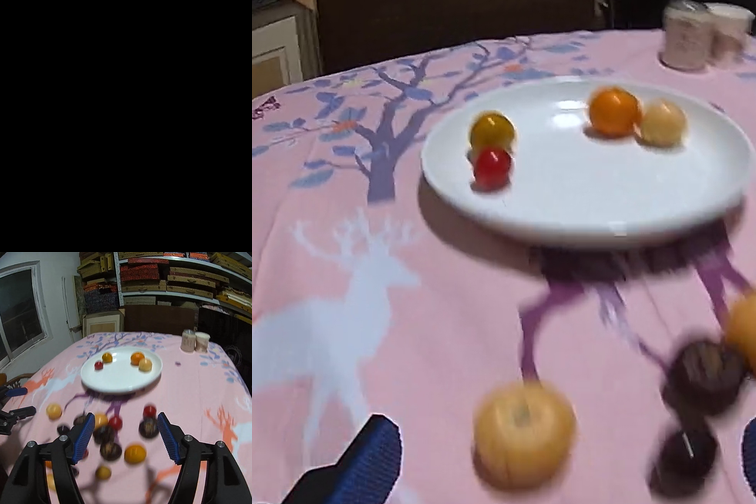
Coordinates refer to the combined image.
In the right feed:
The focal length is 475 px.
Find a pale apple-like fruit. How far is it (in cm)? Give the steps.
Position in the image: (525, 438)
Endpoints: (473, 436), (577, 436)
Apparent span = 577 - 473 = 104 px
Physical span ≈ 4.3 cm
Depth = focal length × physical span / apparent span = 475 × 4.3 / 104 = 19.6 cm
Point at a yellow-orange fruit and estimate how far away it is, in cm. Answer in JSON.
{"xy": [493, 129], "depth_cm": 35.8}
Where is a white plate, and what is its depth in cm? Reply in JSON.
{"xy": [616, 208], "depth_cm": 33.2}
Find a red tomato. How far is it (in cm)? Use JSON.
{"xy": [491, 167], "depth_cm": 32.8}
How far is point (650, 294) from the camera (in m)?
0.280
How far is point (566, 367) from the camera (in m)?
0.242
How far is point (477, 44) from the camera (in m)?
0.634
